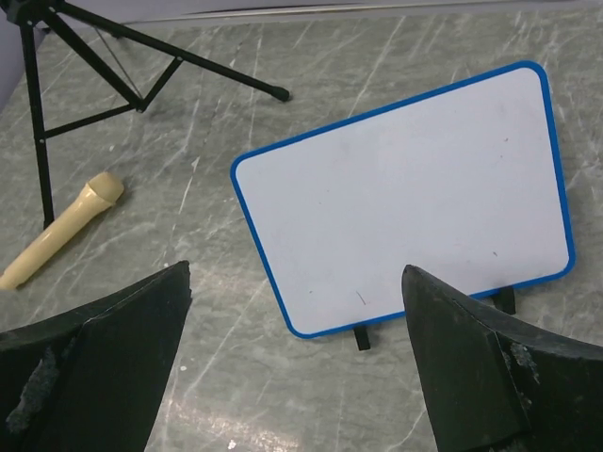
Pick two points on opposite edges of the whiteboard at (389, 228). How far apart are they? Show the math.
Real size ≈ 30.3 cm
Edges: (264, 270), (562, 172)
Size in pixels = √((562 − 264)² + (270 − 172)²) = 314 px
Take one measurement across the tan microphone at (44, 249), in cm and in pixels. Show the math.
Real size ≈ 24.2 cm
Edges: (4, 289), (117, 177)
Size in pixels = √((117 − 4)² + (289 − 177)²) = 159 px
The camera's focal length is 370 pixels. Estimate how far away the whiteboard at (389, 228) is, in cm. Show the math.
Depth = focal length × real size / size in pixels = 370 × 30.3 / 314 = 35.7 cm
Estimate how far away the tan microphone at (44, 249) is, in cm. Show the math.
Depth = focal length × real size / size in pixels = 370 × 24.2 / 159 = 56.3 cm
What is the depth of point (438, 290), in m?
0.111
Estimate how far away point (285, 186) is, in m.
0.366
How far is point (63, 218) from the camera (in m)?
0.552
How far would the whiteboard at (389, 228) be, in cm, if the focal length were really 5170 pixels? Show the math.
Depth = focal length × real size / size in pixels = 5170 × 30.3 / 314 = 498.9 cm
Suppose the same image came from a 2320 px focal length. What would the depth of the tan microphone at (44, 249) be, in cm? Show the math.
Depth = focal length × real size / size in pixels = 2320 × 24.2 / 159 = 353.1 cm
